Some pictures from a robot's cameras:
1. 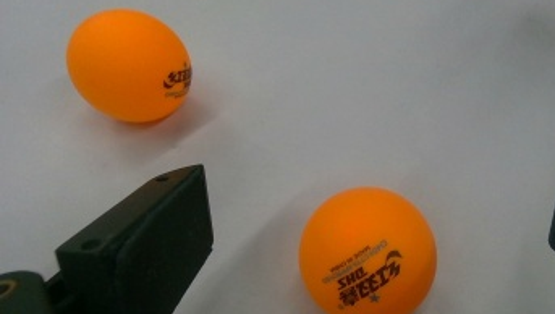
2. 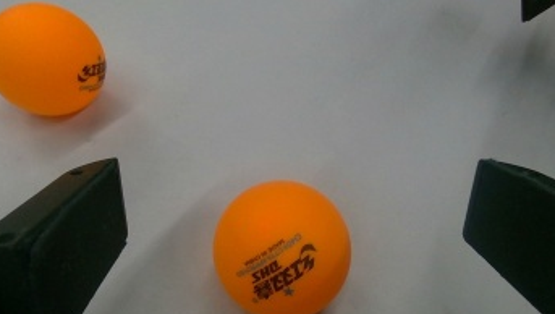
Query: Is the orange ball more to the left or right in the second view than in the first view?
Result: left
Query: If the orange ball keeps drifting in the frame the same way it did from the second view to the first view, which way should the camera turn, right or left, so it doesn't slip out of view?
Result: right
